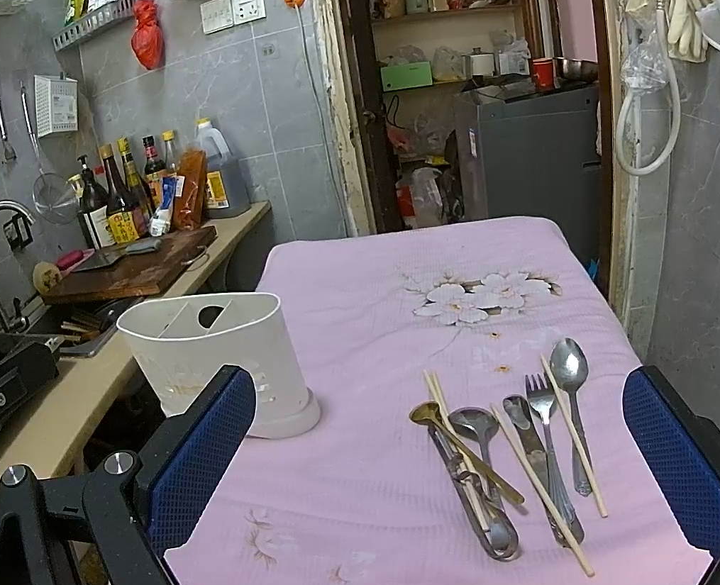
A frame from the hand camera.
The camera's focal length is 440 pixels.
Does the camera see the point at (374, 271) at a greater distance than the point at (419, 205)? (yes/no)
no
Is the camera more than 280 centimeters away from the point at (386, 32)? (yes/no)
no
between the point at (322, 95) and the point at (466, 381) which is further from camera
the point at (322, 95)
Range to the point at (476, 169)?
around 145.8 centimeters
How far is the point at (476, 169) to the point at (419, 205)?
around 54.1 centimeters
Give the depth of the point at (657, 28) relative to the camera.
around 61.4 centimeters
